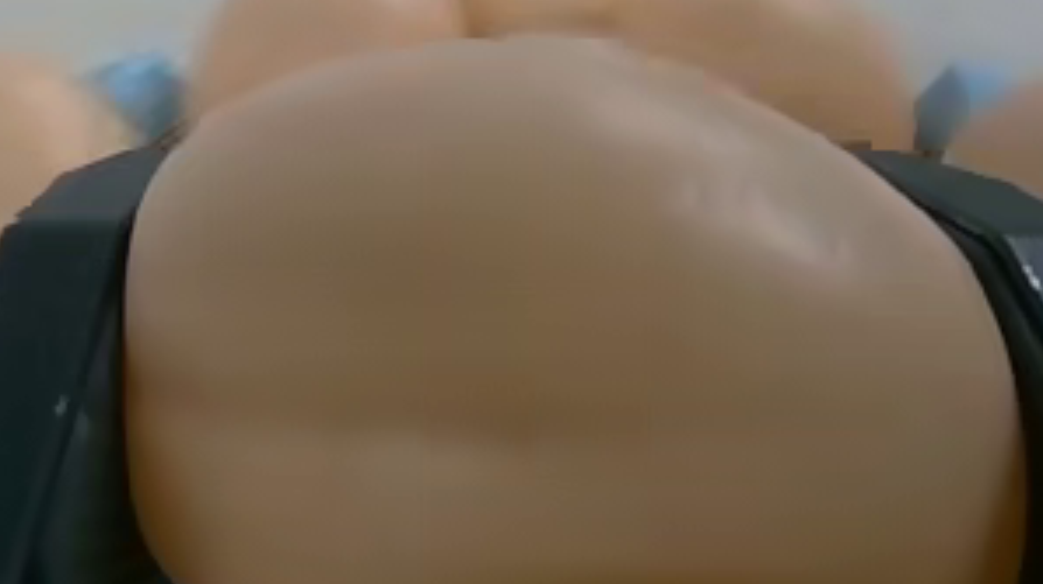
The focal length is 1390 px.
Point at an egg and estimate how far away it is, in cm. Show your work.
Position in the image: (575, 428)
Opposite edges: (127, 430), (1016, 430)
Size in the image = 1016 - 127 = 889 px
Actual size: about 4.5 cm
Distance = focal length * actual size / size in the image = 1390 * 4.5 / 889 = 7.0 cm
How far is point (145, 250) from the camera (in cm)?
7.5
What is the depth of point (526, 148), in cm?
7.1
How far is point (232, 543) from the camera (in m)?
0.070
